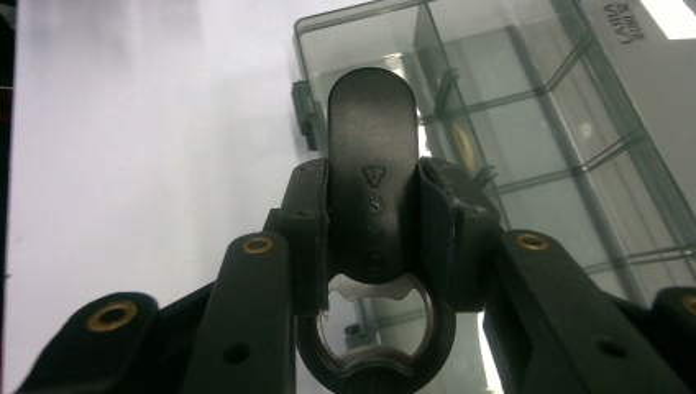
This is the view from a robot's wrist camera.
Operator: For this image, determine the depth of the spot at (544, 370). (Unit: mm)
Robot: 51 mm.
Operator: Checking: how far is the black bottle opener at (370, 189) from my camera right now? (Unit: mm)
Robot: 91 mm.
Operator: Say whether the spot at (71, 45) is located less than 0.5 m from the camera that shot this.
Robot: Yes.
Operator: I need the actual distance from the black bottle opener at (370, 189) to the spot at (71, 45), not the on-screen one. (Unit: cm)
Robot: 26.1 cm.
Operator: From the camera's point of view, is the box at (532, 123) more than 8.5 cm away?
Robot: Yes.
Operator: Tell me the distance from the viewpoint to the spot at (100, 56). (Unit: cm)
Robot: 23.3 cm.
